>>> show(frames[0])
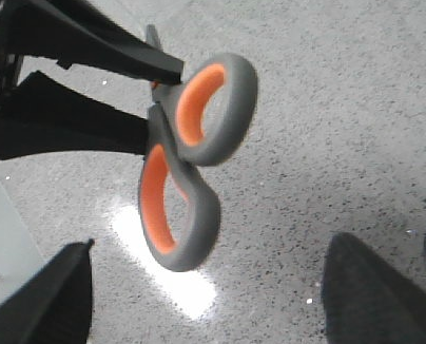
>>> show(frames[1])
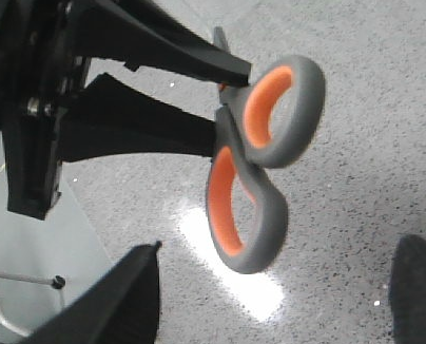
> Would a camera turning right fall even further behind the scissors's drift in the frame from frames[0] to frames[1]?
no
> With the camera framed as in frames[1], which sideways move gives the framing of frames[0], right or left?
right
